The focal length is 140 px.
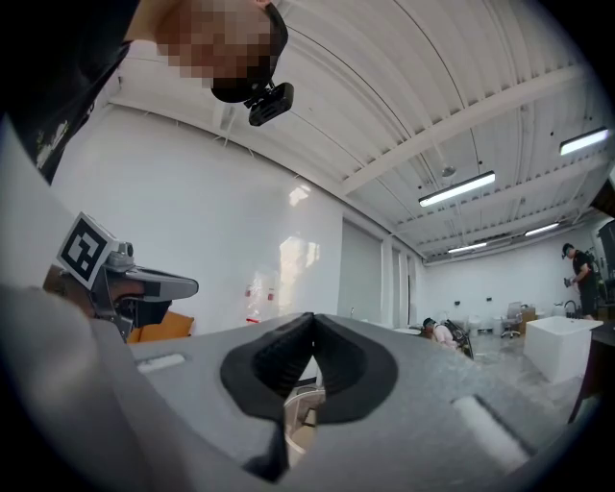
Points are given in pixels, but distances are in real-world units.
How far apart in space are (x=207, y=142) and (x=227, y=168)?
47.2cm

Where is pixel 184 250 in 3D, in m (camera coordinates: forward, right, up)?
(1.065, -1.142, -0.072)

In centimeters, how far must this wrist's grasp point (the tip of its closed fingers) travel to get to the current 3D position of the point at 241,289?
141.5

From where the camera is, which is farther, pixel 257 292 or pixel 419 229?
pixel 419 229

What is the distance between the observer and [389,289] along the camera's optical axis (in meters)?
2.859

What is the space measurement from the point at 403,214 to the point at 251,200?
2.855 meters

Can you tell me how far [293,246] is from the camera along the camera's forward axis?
67.97 inches

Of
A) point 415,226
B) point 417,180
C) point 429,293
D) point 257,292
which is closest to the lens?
point 257,292

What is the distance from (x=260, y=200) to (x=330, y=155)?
3.550 ft

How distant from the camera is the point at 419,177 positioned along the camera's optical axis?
1.767m

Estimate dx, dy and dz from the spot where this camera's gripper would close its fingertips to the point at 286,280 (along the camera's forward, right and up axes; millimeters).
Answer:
(1474, -259, -370)

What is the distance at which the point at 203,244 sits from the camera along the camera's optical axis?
117.5cm

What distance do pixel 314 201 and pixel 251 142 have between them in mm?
1154

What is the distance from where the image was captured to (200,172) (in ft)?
4.120

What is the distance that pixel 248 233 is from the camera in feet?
4.764

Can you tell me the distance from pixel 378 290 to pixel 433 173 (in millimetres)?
2391

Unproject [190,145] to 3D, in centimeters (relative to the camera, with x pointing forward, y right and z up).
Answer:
(121.1, -139.4, 112.7)

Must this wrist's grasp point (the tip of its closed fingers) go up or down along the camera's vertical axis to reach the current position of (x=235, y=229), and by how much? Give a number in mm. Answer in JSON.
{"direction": "up", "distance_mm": 188}

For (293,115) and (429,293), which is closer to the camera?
(293,115)

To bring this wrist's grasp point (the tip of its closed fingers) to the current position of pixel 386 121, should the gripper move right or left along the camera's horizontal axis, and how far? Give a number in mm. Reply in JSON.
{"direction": "right", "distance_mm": 826}

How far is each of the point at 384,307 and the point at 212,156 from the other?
391.4 centimetres

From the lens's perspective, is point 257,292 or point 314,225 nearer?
point 257,292

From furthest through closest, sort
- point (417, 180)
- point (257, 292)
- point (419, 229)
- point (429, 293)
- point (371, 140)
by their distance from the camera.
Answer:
1. point (429, 293)
2. point (419, 229)
3. point (417, 180)
4. point (371, 140)
5. point (257, 292)

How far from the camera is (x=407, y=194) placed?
2158 millimetres

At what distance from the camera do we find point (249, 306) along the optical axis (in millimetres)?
1077

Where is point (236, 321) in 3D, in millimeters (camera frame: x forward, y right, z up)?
(1190, -699, -751)

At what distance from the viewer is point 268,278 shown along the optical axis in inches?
47.12
